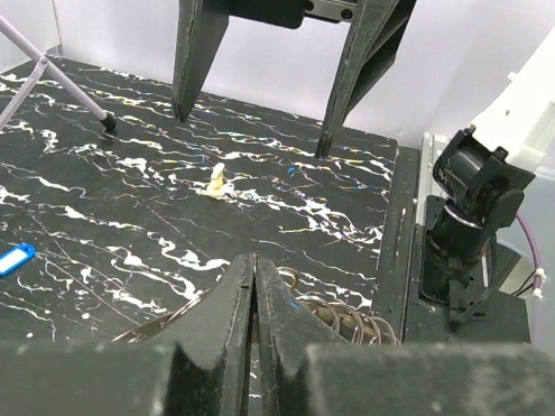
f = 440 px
Prompt: How do the point at (142, 123) and the point at (182, 331) compare, which is closer to the camera? Answer in a sentence.
Response: Of the two, the point at (142, 123) and the point at (182, 331), the one nearest the camera is the point at (182, 331).

Prompt: Give the 3D distance separating the point at (397, 324) and the point at (186, 29). Report lengths in metres. Answer in a sentence.
Response: The actual distance between the point at (397, 324) and the point at (186, 29) is close to 0.379 m.

Prompt: Depth to the point at (186, 29), please. Report lengths in metres. Answer in a sentence.
Response: Along the camera's viewing axis, the point at (186, 29) is 0.175 m out.

Prompt: Please identify which of the point at (90, 242) and the point at (299, 86) is nearest the camera. Answer in a sentence.
Response: In the comparison between the point at (90, 242) and the point at (299, 86), the closer to the camera is the point at (90, 242).

Prompt: Looking at this photo, would you say the point at (275, 146) is nearer to the camera than the point at (397, 324)? Answer yes or no.
Response: No

